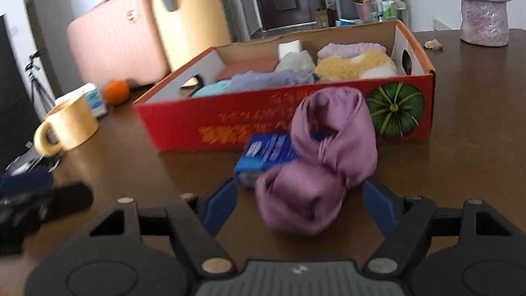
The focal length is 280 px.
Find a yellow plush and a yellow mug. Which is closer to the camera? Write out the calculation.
Yellow plush: at (373, 64), depth ≈ 29.7 cm
Yellow mug: at (71, 120), depth ≈ 38.2 cm
Comparison: 29.7 < 38.2
Closer: yellow plush
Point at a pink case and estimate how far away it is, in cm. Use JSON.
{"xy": [115, 43], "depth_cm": 53.5}
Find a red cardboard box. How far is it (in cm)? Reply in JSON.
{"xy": [179, 122], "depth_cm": 28.7}
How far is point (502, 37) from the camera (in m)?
0.426
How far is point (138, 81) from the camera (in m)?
0.584
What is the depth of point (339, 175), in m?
0.175
